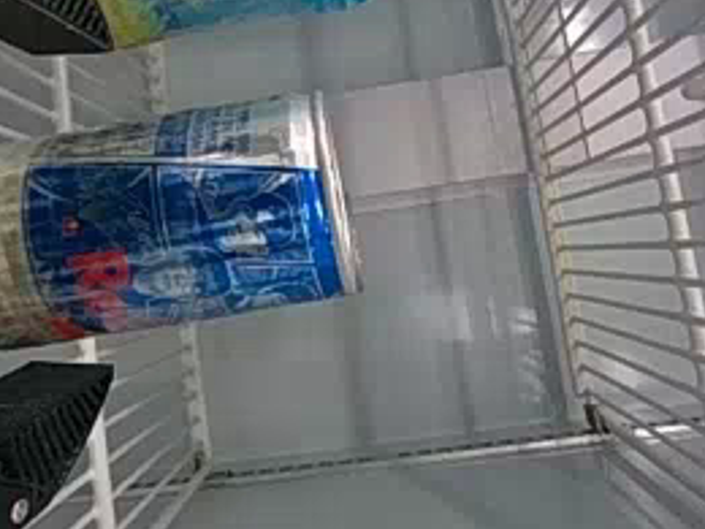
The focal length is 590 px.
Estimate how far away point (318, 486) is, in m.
0.388
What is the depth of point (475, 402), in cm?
44.1
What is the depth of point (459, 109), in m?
0.448
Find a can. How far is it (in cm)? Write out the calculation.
Pixel: (123, 229)
Edge pixels: (64, 137), (97, 333)
Size in pixels = sqrt((97 - 64)^2 + (333 - 137)^2) = 199 px
Actual size: about 4.8 cm
Distance from the camera = focal length * actual size / size in pixels = 590 * 4.8 / 199 = 14.2 cm
